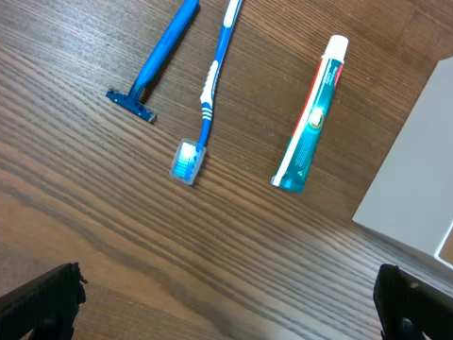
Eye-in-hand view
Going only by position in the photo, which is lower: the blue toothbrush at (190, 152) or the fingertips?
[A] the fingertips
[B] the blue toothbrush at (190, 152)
[A]
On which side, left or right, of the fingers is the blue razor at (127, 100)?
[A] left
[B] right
[A]
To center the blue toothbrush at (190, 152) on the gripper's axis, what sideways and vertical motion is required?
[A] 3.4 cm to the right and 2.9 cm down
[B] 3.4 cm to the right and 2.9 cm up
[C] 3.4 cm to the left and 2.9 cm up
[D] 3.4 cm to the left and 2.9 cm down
[D]
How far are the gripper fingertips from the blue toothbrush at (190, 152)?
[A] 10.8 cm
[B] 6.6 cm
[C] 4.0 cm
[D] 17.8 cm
[D]
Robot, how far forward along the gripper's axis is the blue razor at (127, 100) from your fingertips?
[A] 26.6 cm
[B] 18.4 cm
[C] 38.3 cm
[B]
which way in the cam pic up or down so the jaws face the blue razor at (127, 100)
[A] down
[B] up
[B]
